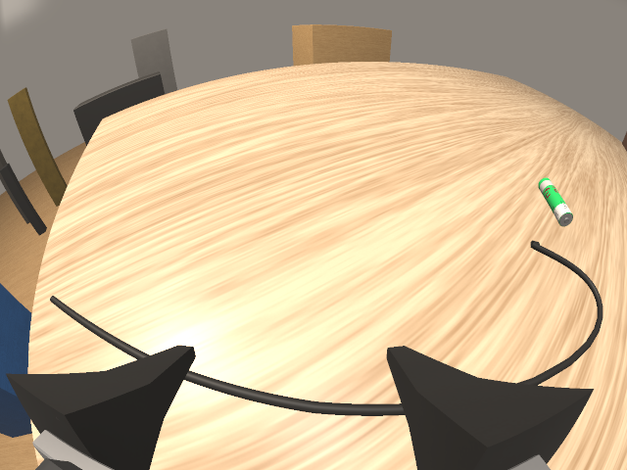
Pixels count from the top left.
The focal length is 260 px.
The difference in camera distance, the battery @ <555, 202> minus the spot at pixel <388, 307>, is 4 cm.
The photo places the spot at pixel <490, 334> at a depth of 9 cm.
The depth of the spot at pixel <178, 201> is 16 cm.
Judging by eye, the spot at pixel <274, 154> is 20 cm from the camera.
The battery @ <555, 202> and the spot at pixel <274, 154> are 23 cm apart.
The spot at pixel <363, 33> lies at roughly 180 cm from the camera.
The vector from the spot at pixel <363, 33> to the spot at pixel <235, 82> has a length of 211 cm.
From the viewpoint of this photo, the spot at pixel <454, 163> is 19 cm away.
